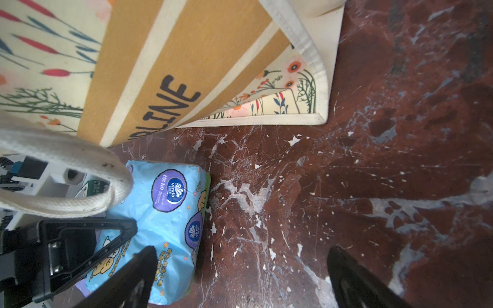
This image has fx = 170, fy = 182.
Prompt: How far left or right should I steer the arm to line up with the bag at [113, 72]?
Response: 8.2 centimetres to the left.

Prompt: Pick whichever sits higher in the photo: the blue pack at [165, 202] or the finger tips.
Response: The blue pack at [165, 202].

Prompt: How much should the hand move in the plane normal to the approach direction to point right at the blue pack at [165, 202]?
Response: 8.7 centimetres to the left; 4.6 centimetres down.

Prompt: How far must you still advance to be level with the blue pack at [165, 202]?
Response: 9.2 centimetres.

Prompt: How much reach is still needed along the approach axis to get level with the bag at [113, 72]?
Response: 5.8 centimetres.

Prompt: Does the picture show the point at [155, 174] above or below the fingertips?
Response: Above.

